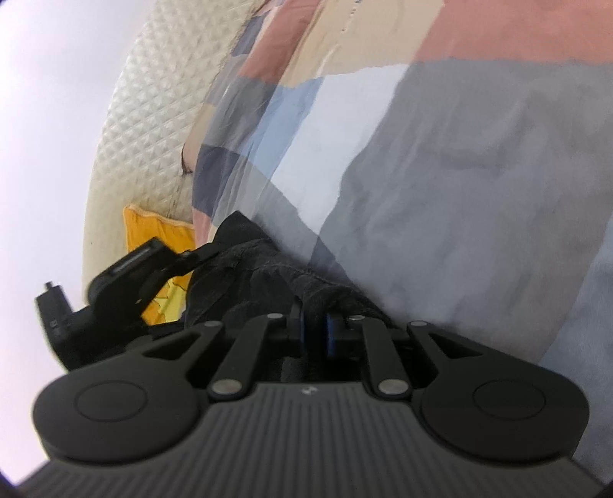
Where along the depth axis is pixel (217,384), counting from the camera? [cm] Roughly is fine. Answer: 6 centimetres
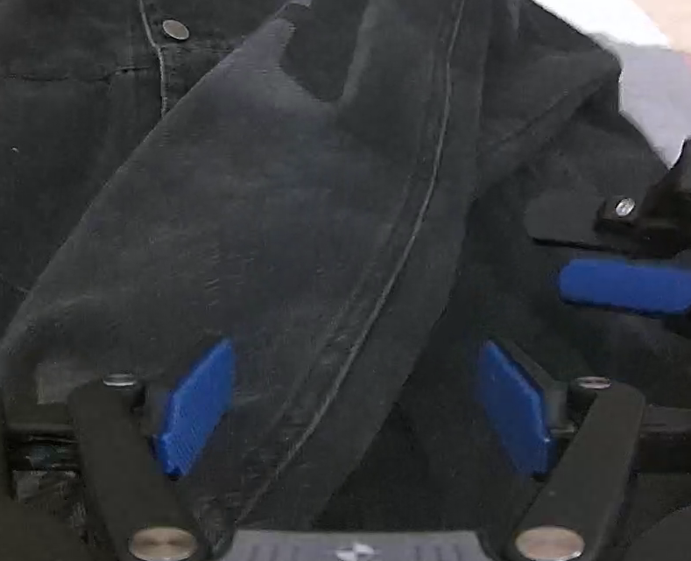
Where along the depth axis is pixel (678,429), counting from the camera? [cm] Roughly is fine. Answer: 9 centimetres
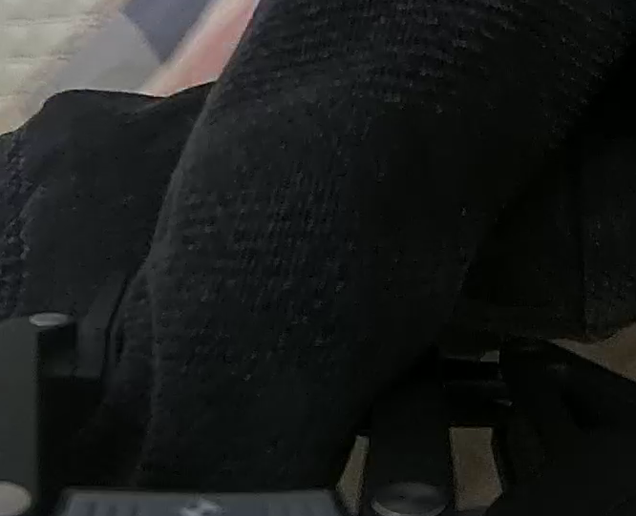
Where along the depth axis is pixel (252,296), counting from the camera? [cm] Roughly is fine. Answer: 8 centimetres
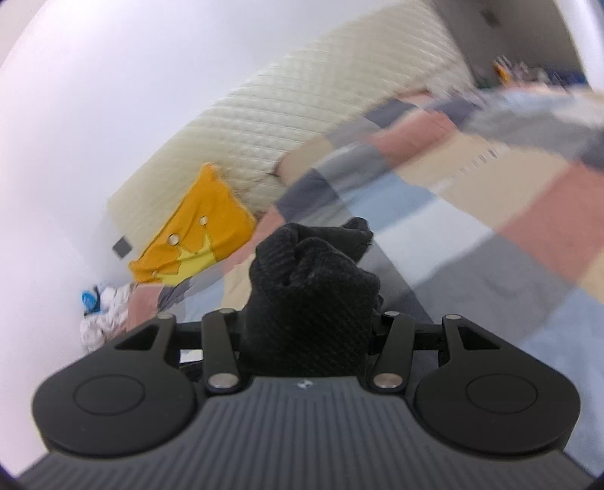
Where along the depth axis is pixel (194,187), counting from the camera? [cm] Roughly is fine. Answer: 101 centimetres
